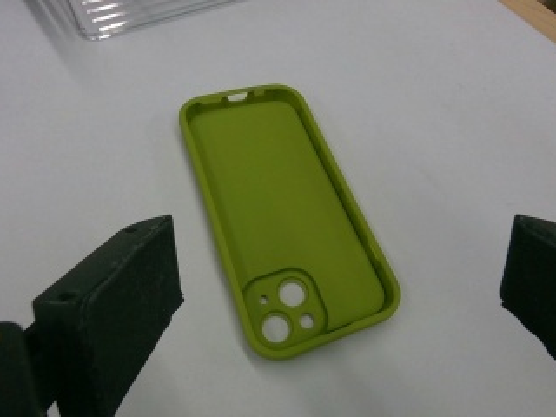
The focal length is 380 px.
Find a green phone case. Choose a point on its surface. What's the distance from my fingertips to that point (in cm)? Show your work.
Where the fingertips would meet: pixel (336, 230), depth ≈ 11.2 cm
Green phone case: pixel (287, 226), depth ≈ 20.0 cm
Ahead = object depth − fingertip depth = 20.0 − 11.2 = 8.8 cm
Right of the fingertips ≈ -1.9 cm
Down from the fingertips ≈ 0.3 cm
Total distance = √(ahead² + right² + down²) = √(8.8² + (-1.9)² + 0.3²) = 9.0 cm
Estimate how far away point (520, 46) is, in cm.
32.8
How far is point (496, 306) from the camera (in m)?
0.20
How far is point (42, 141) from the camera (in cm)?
20.3
